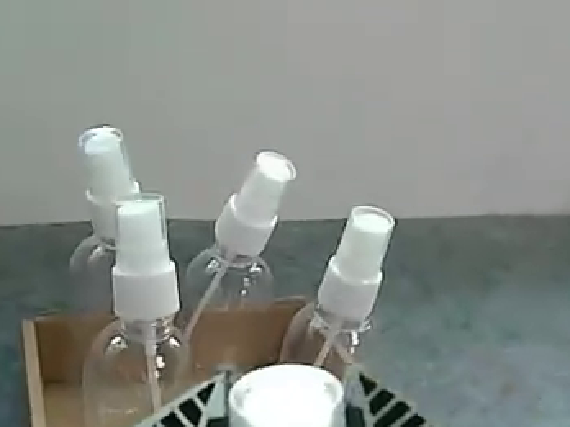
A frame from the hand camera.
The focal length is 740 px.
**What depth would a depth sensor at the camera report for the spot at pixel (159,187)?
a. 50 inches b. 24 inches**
b.

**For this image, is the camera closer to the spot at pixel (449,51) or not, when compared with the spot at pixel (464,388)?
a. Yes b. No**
b.

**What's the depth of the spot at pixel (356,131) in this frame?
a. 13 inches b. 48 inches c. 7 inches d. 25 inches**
d.

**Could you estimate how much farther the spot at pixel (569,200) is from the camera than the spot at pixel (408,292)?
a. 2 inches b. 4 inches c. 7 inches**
c.

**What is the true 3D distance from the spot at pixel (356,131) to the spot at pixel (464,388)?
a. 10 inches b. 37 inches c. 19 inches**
a.

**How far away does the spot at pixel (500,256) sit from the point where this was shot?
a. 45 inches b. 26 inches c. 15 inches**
b.

